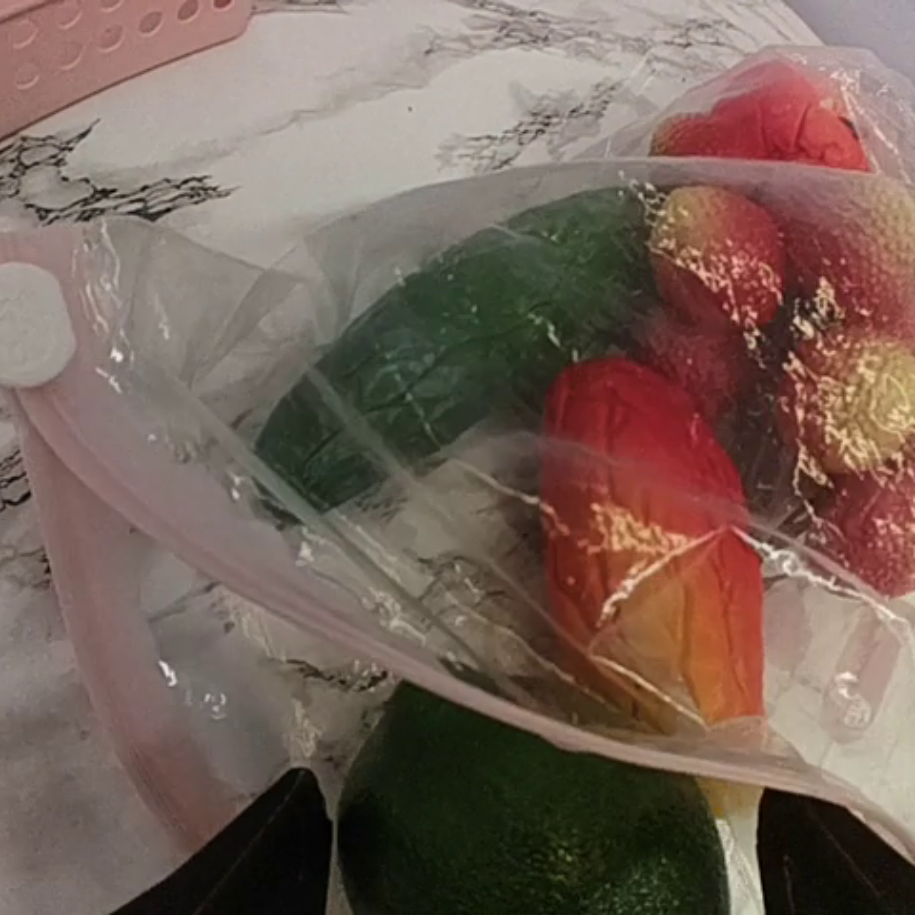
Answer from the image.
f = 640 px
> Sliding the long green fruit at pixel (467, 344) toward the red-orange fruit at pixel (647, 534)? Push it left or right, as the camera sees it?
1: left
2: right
2
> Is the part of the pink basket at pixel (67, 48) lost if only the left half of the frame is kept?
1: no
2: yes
1
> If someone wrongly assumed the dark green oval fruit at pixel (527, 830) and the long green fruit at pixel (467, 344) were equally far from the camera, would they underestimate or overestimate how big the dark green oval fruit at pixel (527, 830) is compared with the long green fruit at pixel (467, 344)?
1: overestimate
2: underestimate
1
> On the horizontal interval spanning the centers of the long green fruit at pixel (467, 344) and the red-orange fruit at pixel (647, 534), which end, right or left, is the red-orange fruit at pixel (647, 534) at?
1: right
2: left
1
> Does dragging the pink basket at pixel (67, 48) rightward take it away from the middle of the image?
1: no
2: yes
1
